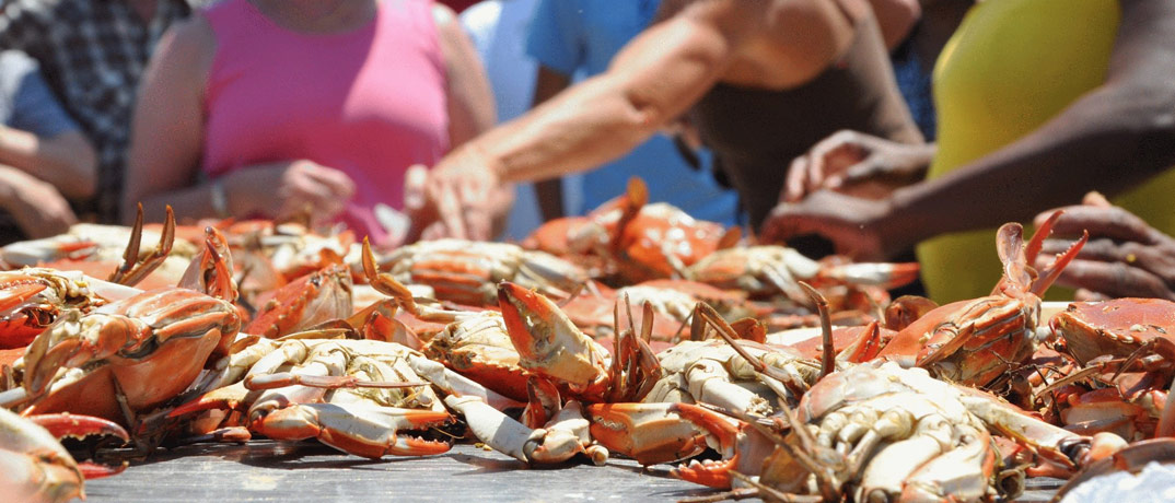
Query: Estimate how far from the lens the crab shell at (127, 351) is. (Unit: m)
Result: 0.905 metres
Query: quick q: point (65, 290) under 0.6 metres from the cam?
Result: no
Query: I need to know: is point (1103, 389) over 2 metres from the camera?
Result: no
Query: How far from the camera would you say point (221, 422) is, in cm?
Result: 99.3 centimetres
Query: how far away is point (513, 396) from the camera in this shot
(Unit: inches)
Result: 39.7 inches
